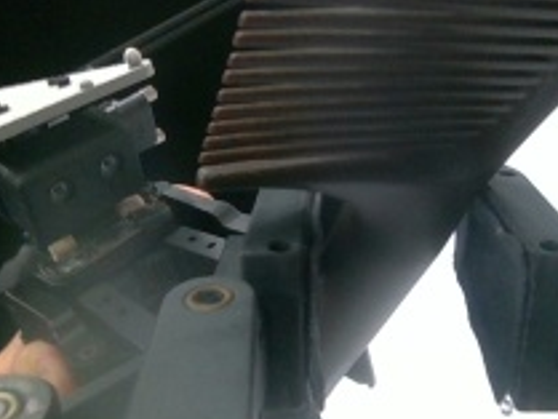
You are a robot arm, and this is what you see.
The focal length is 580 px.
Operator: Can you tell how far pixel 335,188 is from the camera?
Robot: Pixel 335,188 sits about 8.3 centimetres away.
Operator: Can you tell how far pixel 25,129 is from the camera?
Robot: Pixel 25,129 sits about 19.2 centimetres away.
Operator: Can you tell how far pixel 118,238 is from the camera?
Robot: Pixel 118,238 sits about 20.3 centimetres away.
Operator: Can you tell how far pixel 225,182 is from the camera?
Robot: Pixel 225,182 sits about 8.4 centimetres away.
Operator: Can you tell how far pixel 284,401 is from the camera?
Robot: Pixel 284,401 sits about 8.2 centimetres away.
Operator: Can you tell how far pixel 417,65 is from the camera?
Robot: Pixel 417,65 sits about 6.9 centimetres away.
